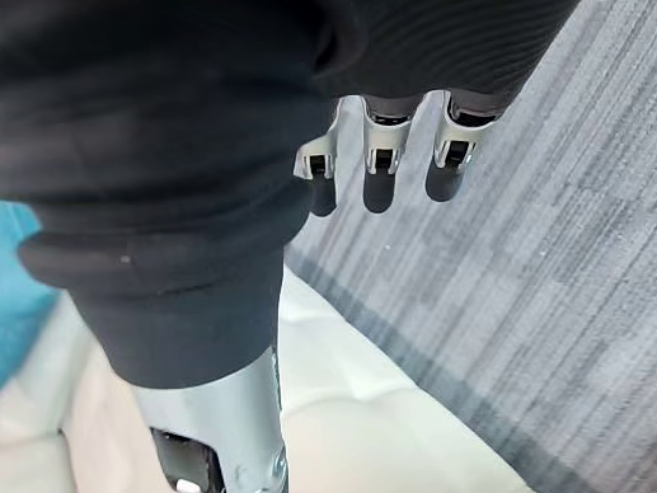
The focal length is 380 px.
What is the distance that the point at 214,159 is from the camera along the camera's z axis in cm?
5.4

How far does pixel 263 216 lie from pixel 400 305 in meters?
0.700

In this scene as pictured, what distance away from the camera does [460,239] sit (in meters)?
0.681

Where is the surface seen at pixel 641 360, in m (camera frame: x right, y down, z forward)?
(0.391, 0.143, 0.476)

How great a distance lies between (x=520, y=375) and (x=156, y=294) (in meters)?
0.621

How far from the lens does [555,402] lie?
52.3 centimetres

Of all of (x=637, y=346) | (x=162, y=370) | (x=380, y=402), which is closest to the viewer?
(x=162, y=370)

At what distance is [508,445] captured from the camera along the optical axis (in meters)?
0.545

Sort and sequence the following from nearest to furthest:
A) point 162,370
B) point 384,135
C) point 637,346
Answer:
point 162,370
point 384,135
point 637,346

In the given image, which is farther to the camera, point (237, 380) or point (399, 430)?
point (399, 430)

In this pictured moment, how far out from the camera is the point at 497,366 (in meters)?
0.587

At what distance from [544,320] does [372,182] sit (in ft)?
1.634

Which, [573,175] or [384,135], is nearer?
[384,135]

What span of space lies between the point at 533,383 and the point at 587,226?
0.771 ft

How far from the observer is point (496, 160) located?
0.665 m

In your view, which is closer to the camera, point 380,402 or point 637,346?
point 637,346

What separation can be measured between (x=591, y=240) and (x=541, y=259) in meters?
0.066

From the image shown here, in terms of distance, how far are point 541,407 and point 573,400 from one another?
1.63 inches

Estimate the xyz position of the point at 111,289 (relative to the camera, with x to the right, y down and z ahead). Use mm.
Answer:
(-33, 7, 58)

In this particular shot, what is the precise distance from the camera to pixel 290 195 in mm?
69

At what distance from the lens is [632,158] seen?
0.529 meters

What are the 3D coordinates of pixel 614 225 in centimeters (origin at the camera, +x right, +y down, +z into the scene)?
(38.4, -2.7, 52.8)

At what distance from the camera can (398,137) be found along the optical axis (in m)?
0.153
